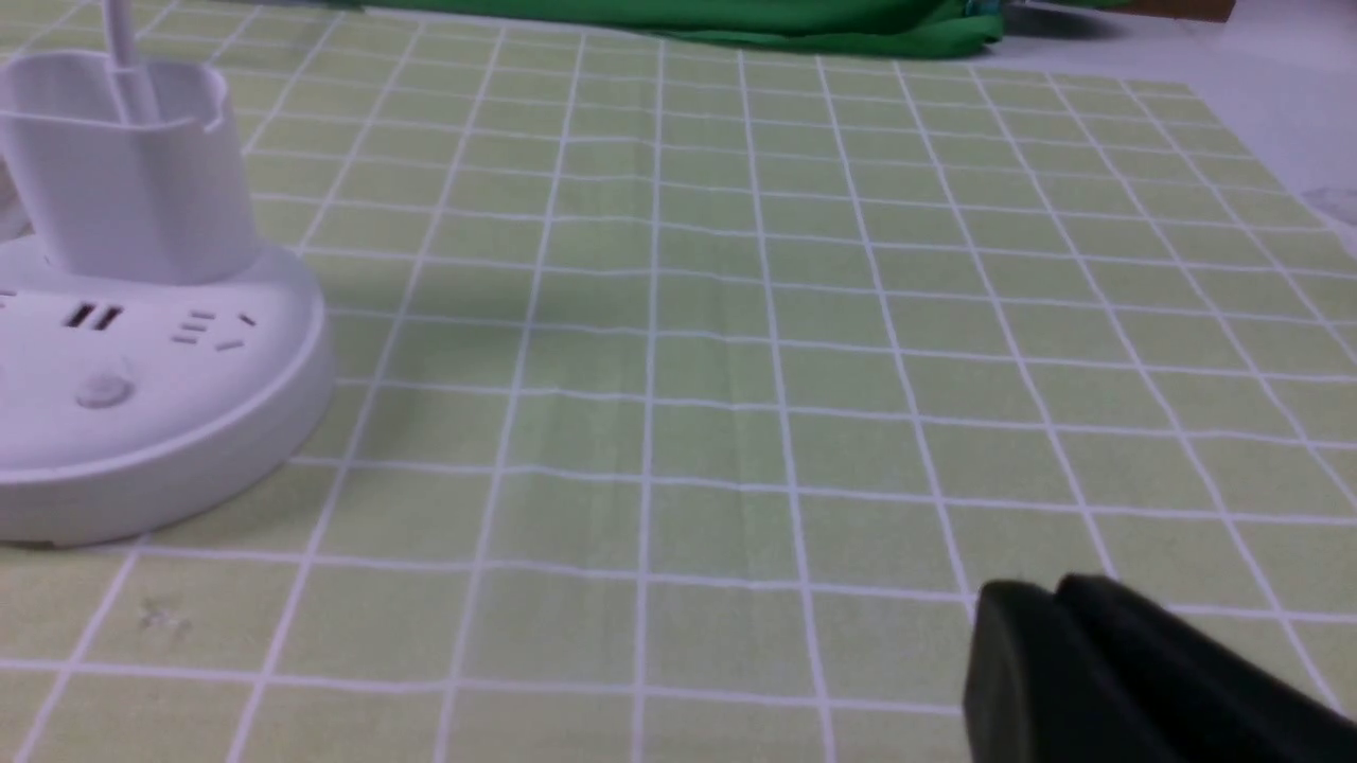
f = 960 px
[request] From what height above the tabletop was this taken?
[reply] ~22.9 cm
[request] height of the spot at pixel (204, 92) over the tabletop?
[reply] ~8.8 cm
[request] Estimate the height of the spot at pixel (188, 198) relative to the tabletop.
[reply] ~6.3 cm
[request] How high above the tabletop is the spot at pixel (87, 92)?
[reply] ~8.5 cm
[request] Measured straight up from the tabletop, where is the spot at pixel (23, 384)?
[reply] ~3.3 cm
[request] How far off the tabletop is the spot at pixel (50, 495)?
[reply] ~2.2 cm
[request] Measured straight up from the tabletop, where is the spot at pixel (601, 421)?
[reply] ~0.0 cm
